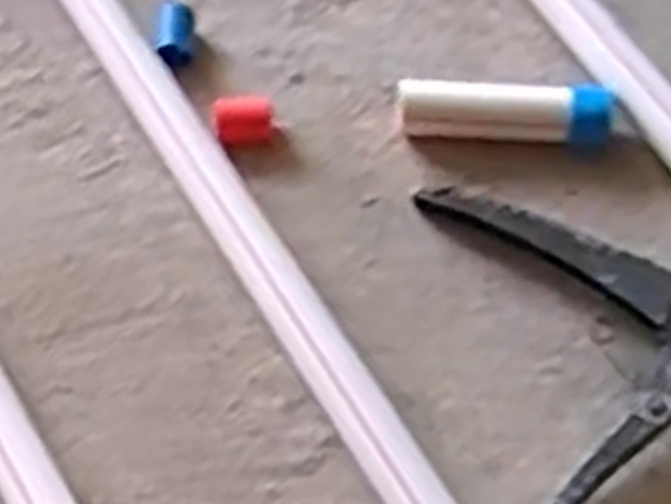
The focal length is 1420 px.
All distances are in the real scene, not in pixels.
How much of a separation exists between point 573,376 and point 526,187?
98mm

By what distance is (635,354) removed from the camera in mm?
619

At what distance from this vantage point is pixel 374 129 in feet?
2.271

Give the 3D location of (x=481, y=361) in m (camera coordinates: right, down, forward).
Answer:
(0.065, 0.049, 0.635)

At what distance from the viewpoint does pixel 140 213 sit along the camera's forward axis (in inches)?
26.47

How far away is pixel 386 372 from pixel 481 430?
5.0 cm

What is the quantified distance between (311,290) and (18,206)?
0.148 metres

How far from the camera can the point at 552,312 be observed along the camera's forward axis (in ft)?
2.106

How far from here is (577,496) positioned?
590 millimetres

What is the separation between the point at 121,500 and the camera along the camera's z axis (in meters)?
0.611

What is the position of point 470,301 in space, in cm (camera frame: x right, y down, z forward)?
(6.2, 2.3, 64.8)

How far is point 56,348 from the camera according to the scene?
2.114 ft

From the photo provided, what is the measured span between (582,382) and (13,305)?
0.261m

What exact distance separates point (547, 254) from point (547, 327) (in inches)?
1.31

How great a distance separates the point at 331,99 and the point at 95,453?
20.9 centimetres

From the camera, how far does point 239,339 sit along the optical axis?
2.107ft

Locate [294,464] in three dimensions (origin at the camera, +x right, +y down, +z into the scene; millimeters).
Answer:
(-18, 92, 616)

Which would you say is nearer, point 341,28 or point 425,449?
point 425,449

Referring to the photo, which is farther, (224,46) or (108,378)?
(224,46)

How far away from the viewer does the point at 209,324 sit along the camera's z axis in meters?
0.646

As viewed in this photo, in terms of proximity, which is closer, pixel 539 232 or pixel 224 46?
pixel 539 232
